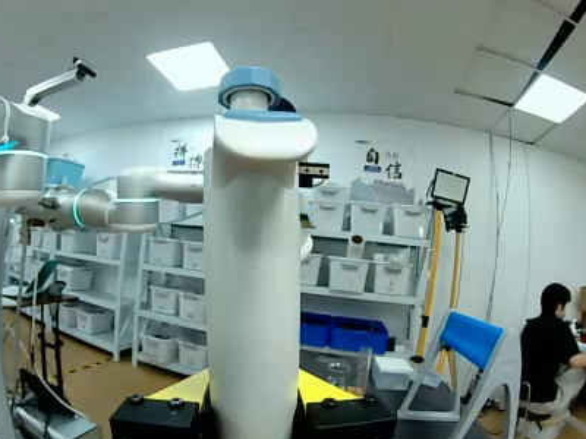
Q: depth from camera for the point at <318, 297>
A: About 270.1 cm from the camera.
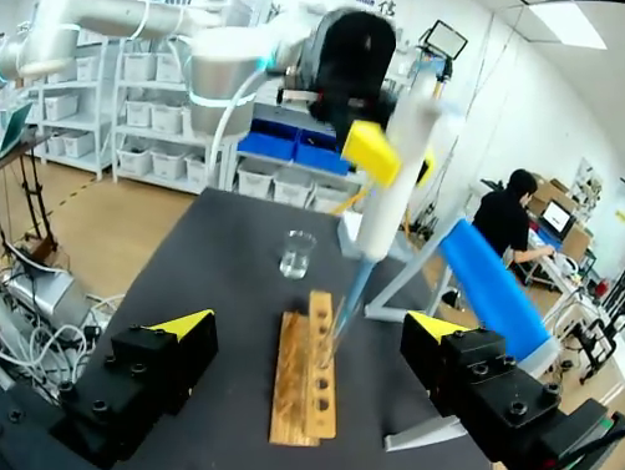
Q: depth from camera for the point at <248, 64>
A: About 27.7 cm from the camera.
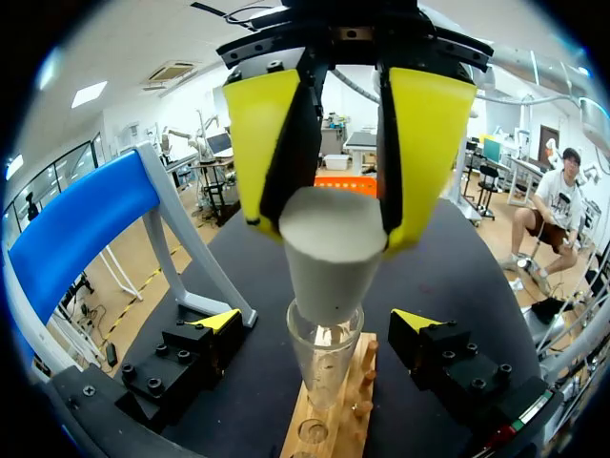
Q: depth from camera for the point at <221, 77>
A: About 345.9 cm from the camera.
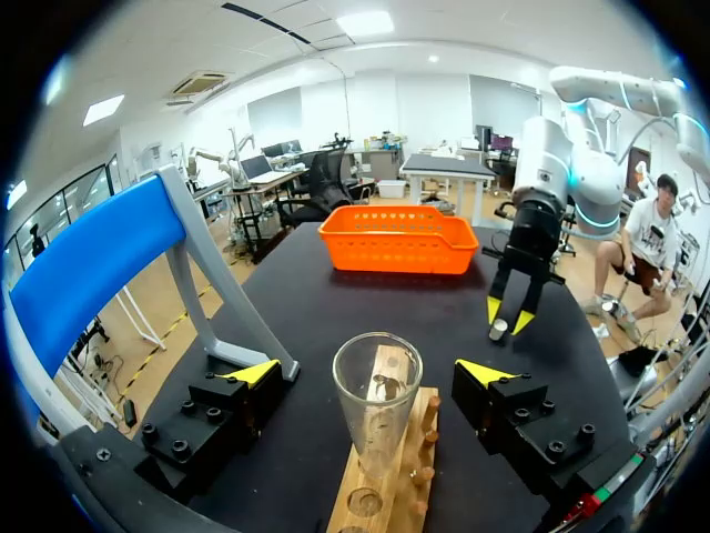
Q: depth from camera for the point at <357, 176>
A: About 373.8 cm from the camera.
